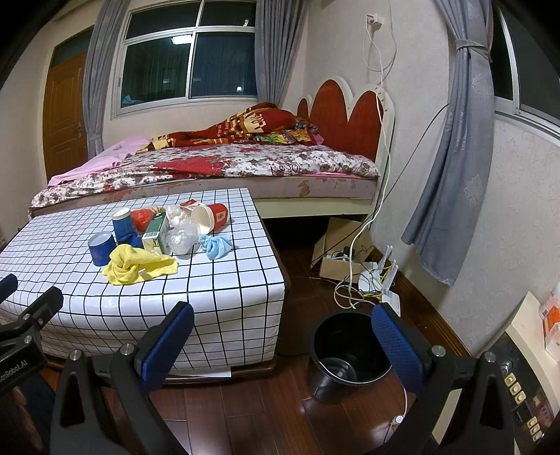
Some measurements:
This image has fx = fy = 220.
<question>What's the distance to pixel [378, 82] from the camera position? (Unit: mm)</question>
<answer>907 millimeters.</answer>
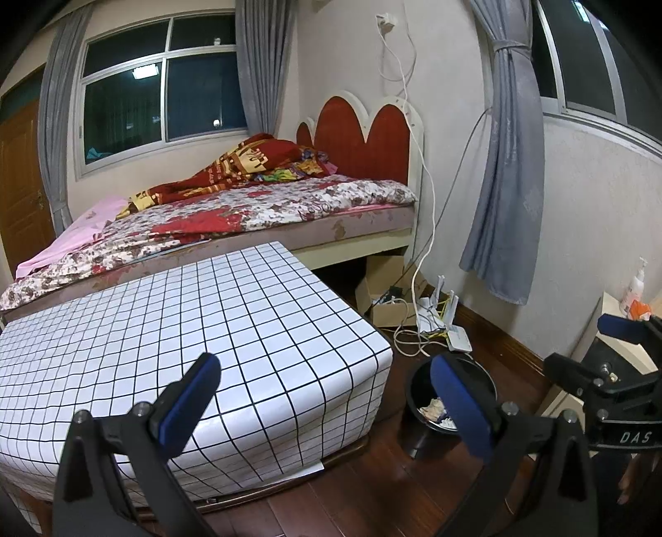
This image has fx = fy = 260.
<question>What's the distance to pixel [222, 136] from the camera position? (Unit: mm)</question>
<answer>1786 millimeters.</answer>
